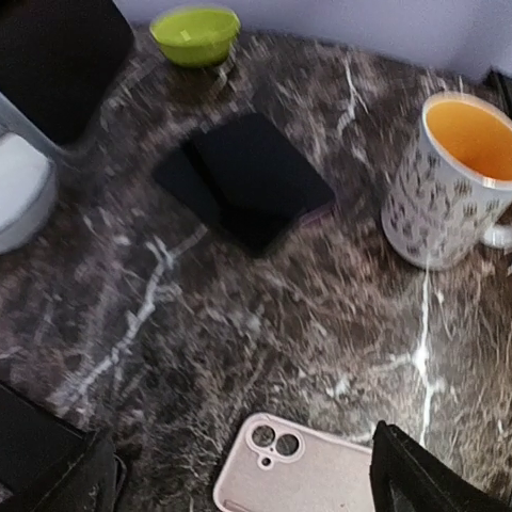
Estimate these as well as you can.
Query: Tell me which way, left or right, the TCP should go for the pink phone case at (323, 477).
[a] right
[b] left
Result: a
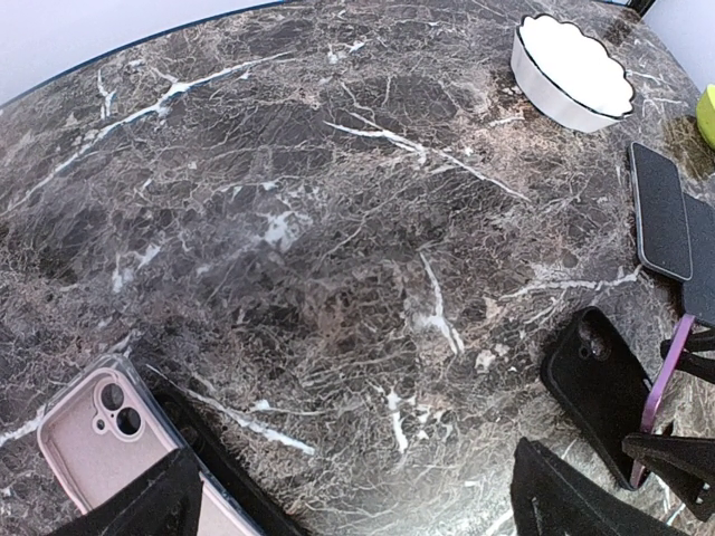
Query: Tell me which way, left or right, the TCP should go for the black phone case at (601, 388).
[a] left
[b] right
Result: b
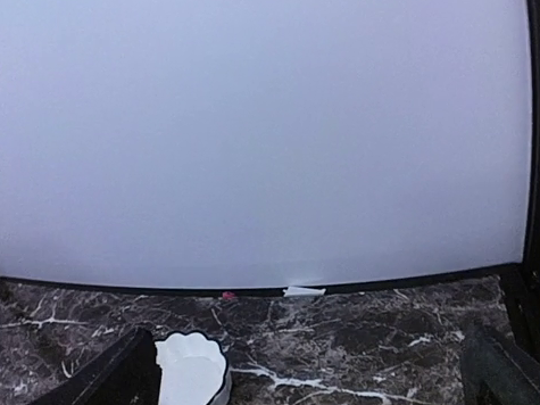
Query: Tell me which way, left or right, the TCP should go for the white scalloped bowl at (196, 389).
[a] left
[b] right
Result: a
